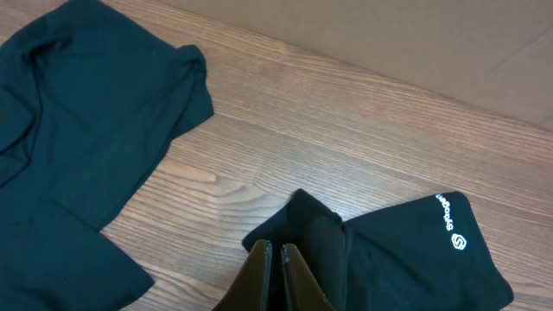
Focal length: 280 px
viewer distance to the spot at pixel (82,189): 33 cm.
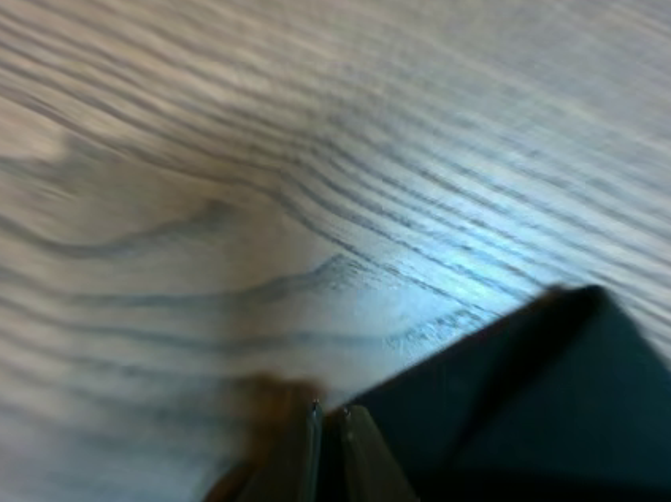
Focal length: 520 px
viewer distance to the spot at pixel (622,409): 12 cm.
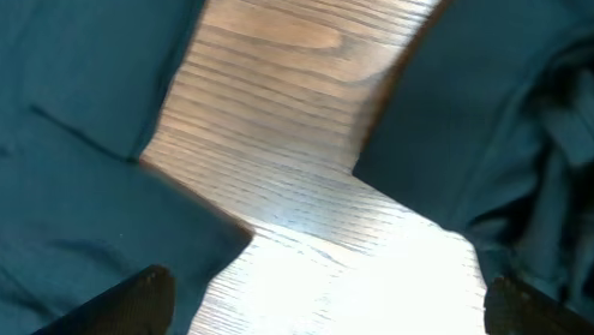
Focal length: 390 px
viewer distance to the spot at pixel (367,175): 20 cm.
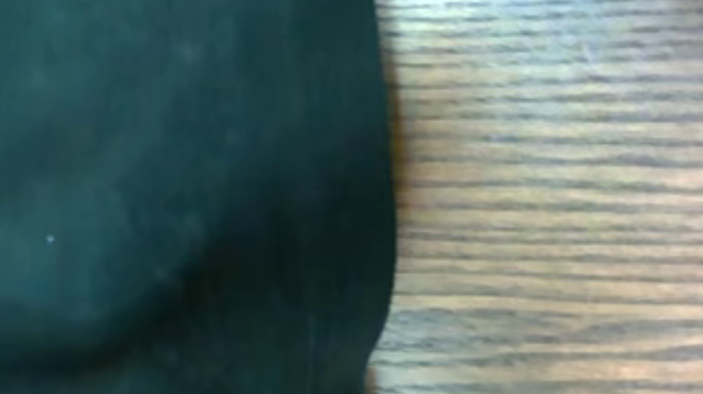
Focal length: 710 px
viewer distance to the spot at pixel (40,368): 18 cm.
